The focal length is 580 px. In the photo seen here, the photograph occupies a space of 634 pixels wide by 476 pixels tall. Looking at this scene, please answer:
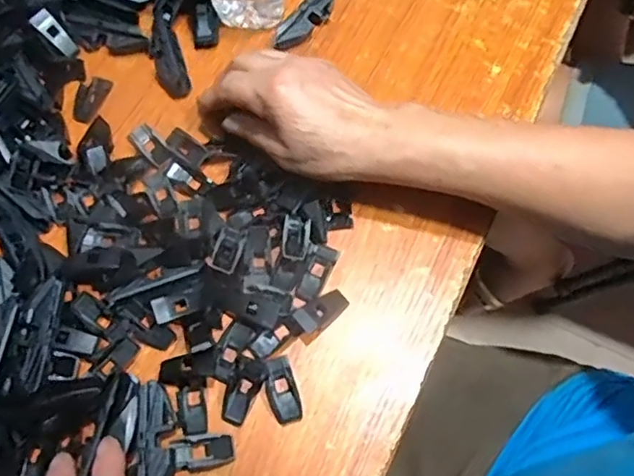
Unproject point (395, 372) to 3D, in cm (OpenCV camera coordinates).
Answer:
(5.0, 8.7, 38.2)

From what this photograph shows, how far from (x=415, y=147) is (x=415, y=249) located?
0.264 feet

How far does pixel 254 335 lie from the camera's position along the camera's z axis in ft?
1.28

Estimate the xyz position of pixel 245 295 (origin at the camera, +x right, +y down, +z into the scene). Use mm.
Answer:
(-49, 39, 396)

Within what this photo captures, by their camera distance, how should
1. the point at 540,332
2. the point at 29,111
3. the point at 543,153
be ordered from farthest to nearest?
the point at 540,332 > the point at 29,111 > the point at 543,153

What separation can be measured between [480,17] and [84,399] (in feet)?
1.39

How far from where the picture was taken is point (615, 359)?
97.8 cm

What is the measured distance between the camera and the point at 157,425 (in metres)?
0.36

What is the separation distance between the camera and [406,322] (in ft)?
1.30

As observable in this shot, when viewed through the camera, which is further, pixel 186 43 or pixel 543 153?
pixel 186 43

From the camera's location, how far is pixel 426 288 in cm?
40.4

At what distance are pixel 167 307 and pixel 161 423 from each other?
3.01 inches

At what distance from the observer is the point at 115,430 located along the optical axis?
1.162 feet

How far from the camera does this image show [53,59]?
0.47 meters

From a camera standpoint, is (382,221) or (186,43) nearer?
(382,221)

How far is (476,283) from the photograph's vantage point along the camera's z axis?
946mm

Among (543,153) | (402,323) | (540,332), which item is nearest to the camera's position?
(543,153)

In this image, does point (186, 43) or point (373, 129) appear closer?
point (373, 129)

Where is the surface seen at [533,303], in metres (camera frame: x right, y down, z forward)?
(0.363, 0.110, 1.001)

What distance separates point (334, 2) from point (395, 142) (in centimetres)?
19.3

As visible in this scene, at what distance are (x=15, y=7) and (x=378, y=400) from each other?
1.388ft

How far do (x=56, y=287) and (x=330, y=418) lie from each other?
204 millimetres

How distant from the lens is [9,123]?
16.98 inches
